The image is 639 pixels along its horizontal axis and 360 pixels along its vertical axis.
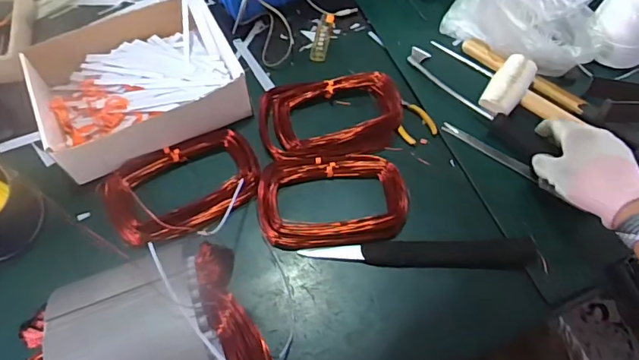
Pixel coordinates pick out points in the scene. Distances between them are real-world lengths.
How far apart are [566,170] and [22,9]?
74.4cm

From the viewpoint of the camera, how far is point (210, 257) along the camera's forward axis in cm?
39.0

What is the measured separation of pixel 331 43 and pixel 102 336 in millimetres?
518

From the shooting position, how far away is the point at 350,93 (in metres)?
0.66

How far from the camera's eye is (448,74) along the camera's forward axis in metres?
0.67

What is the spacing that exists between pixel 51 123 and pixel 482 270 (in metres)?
0.56

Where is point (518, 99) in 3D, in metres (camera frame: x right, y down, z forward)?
(0.255, -0.103, 0.612)

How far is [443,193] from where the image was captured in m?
0.60

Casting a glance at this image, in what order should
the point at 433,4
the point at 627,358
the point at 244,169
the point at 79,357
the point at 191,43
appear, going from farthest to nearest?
the point at 627,358 → the point at 433,4 → the point at 191,43 → the point at 244,169 → the point at 79,357

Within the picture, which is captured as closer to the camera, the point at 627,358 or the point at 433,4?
the point at 433,4

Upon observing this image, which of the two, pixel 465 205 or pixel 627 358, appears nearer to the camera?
pixel 465 205

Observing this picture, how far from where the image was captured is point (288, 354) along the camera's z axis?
1.694ft

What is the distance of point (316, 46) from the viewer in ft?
2.28

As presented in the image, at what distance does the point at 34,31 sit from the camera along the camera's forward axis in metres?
0.75

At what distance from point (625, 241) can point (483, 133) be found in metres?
0.22

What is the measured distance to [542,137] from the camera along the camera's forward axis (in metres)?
0.59

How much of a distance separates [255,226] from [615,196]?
0.38 meters

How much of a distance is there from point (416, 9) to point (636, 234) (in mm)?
441

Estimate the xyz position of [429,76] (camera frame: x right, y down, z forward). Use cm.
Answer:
(15.3, -14.4, 66.4)

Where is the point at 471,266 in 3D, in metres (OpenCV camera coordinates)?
(0.178, 0.101, 0.558)

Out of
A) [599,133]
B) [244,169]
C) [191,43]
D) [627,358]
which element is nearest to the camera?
[599,133]

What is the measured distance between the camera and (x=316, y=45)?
2.280ft
